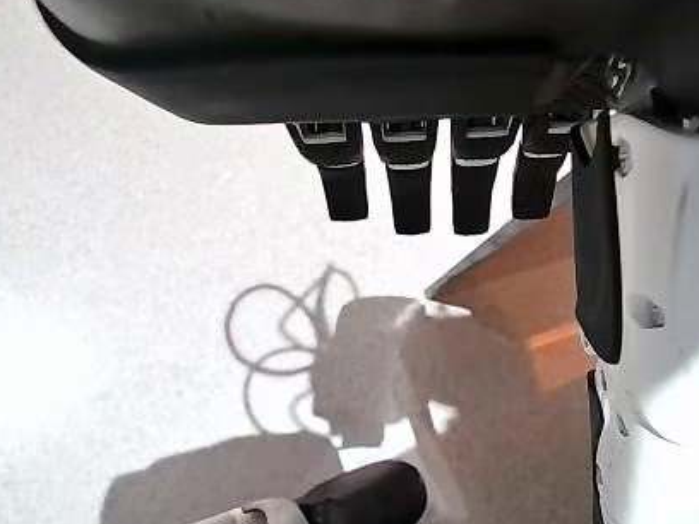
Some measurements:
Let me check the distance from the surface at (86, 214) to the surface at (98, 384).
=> It's about 15.9 cm.
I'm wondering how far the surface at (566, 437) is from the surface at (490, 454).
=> Straight line: 7.3 cm.
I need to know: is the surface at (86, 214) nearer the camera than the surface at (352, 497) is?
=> No
